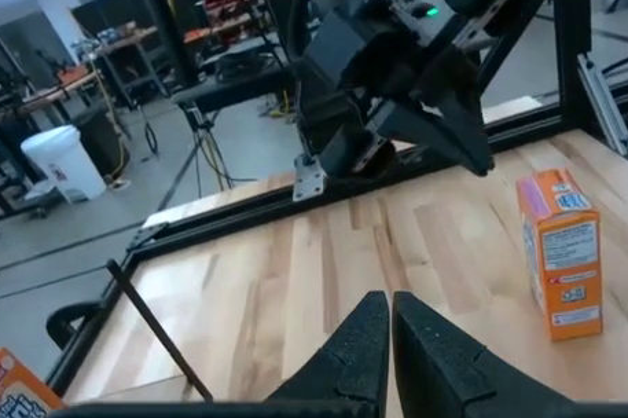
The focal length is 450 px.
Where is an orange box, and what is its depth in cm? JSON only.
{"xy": [559, 216], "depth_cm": 31.4}
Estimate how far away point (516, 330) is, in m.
0.40
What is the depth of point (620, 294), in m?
0.39
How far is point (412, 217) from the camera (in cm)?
59.6
